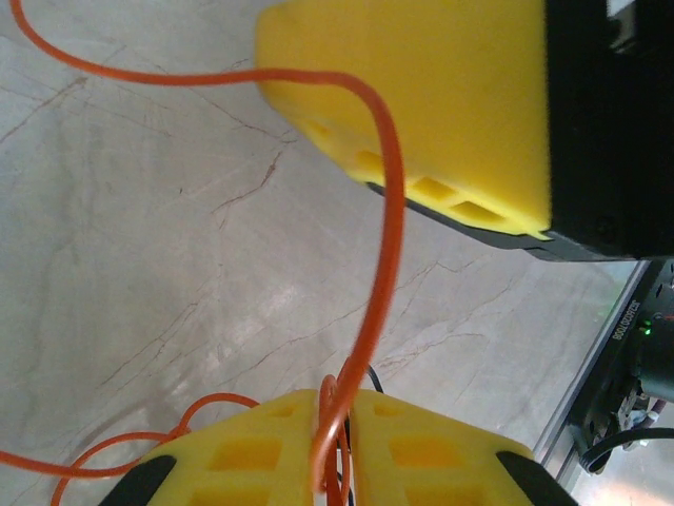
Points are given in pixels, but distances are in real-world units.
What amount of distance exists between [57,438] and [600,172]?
0.137 m

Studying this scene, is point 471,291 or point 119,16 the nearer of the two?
point 119,16

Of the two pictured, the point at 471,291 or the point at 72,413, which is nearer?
the point at 72,413

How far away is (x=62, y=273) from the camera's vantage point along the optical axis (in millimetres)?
98

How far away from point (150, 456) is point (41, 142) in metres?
0.075

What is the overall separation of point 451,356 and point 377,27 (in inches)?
6.28

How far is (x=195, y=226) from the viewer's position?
117 millimetres

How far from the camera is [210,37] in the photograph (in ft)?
0.372

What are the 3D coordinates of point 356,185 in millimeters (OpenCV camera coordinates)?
(9, -25, 150)

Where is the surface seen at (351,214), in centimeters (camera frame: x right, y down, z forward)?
(0.7, -1.4, 15.0)

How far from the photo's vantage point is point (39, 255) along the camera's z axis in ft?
0.312

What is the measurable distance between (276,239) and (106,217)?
0.049 meters

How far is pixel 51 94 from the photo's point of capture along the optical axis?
9.3 cm

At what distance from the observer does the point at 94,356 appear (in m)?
0.104

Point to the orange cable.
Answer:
[394,211]

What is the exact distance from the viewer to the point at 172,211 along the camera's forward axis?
0.112 metres

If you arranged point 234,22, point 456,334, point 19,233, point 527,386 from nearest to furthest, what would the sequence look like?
1. point 19,233
2. point 234,22
3. point 456,334
4. point 527,386

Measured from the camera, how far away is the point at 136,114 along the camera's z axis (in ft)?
0.343
